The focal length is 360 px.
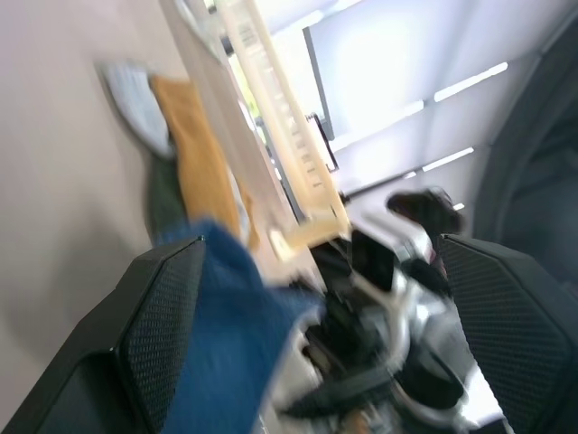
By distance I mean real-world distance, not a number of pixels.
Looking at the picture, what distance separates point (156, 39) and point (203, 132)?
149mm

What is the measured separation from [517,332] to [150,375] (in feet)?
0.231

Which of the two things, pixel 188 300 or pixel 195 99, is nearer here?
pixel 188 300

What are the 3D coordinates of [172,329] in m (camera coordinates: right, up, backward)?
(-0.025, -0.024, -0.077)

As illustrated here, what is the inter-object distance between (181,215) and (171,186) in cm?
2.0

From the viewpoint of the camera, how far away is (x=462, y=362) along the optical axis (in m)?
0.293

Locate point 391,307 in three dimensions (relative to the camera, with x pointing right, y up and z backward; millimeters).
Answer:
(66, -59, -231)

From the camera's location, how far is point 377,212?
9.58 inches

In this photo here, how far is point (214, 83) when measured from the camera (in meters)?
0.503

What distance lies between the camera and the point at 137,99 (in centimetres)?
22.0

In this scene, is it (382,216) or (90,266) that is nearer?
(90,266)

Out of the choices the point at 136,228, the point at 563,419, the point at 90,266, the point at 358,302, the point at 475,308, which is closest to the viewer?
the point at 563,419

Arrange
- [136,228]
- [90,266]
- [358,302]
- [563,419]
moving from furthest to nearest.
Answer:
[358,302] > [136,228] > [90,266] > [563,419]

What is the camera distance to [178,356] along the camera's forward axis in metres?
0.080

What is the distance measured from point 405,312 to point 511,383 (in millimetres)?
165

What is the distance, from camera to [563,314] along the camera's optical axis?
2.36 inches

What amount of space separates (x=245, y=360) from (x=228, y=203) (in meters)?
0.131

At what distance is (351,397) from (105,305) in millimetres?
154

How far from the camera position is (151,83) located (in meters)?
0.244

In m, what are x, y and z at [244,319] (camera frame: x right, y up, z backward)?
(-0.021, -0.048, -0.167)

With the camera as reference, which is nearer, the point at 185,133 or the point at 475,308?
the point at 475,308

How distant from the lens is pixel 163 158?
0.228m

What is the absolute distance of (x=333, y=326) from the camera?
0.234 meters
